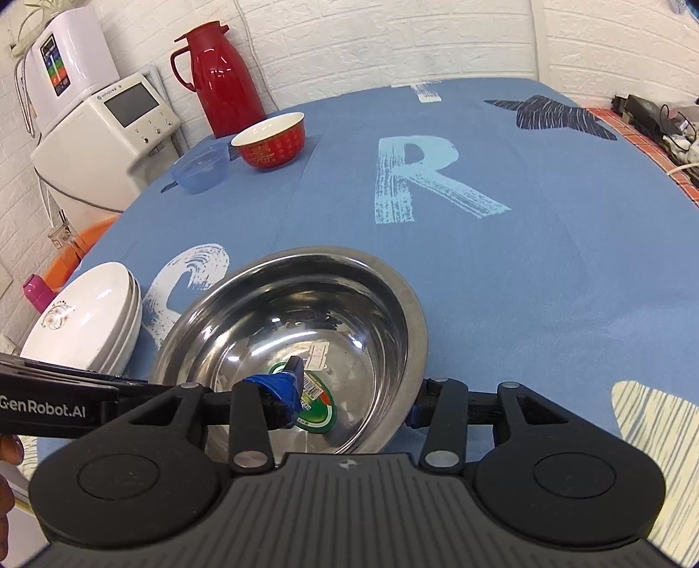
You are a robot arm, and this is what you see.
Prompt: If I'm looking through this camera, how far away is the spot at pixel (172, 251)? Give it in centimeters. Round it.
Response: About 34 cm from the camera.

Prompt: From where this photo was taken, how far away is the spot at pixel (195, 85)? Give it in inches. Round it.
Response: It's roughly 24 in from the lens.

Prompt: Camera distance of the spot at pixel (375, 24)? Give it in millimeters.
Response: It's roughly 562 mm from the lens.

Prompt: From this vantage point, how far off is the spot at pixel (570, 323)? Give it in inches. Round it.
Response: Maybe 6 in.

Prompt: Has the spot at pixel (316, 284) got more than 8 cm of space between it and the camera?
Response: Yep

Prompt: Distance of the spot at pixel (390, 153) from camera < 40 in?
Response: Yep

